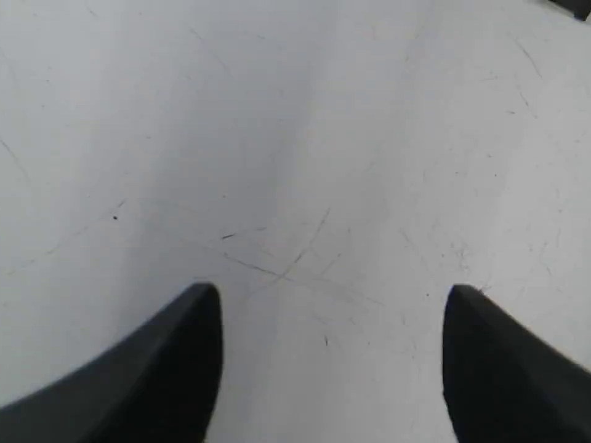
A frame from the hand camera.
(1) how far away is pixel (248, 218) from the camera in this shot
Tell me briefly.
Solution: Looks like 25.2 centimeters.
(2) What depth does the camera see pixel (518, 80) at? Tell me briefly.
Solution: It's roughly 21.6 centimeters from the lens.
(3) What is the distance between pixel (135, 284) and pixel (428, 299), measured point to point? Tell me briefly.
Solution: Estimated: 13.6 centimeters.
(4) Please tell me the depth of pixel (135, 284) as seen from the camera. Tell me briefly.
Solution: Approximately 27.1 centimeters.
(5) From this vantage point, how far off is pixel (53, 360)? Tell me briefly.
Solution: Looks like 28.8 centimeters.
